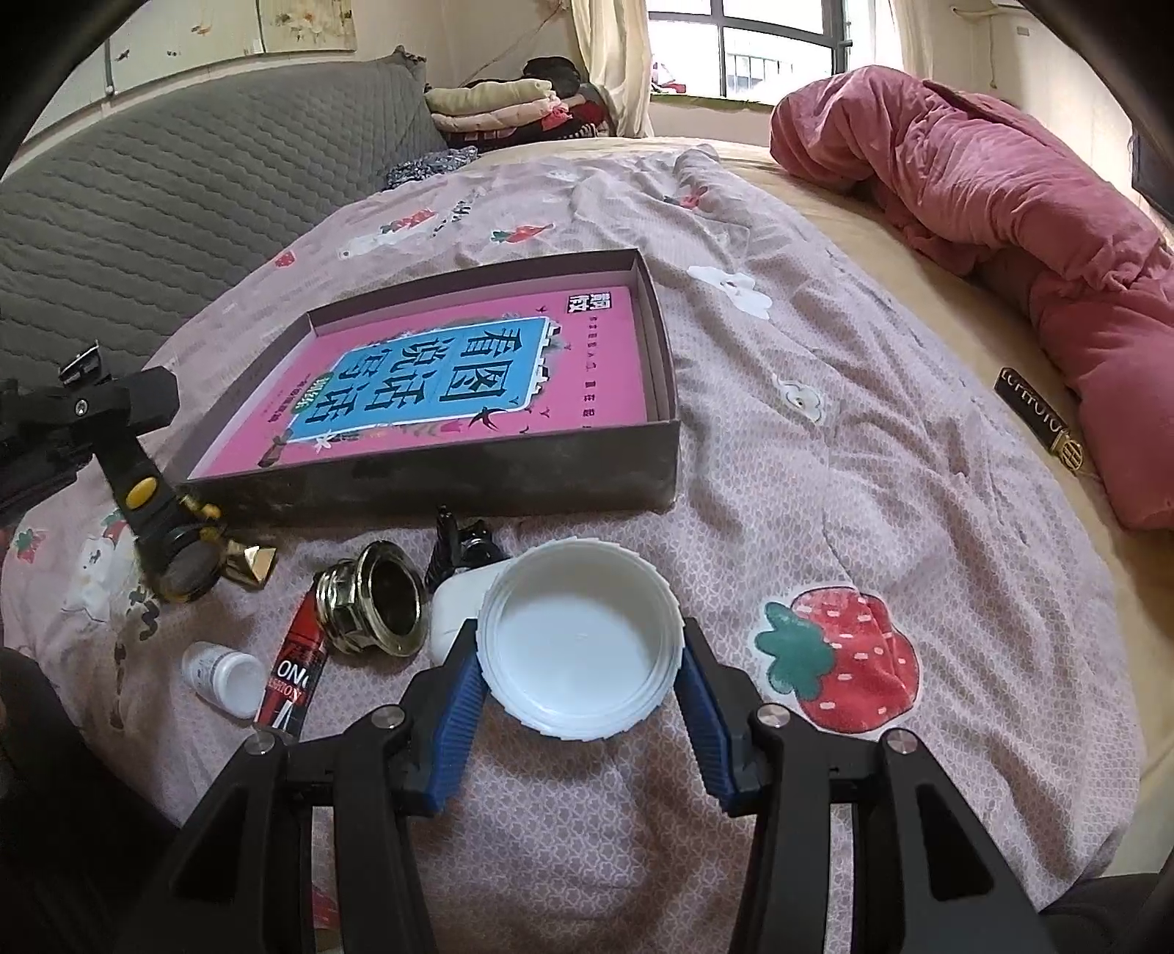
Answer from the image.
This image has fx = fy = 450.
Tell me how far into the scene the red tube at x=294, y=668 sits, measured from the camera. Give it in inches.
5.7in.
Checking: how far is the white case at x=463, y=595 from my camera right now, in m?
0.156m.
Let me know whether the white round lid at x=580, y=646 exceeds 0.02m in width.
Yep.
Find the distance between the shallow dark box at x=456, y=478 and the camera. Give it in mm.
172mm.
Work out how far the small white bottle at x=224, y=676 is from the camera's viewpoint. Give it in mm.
125mm.
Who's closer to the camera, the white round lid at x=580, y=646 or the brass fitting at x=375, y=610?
The white round lid.
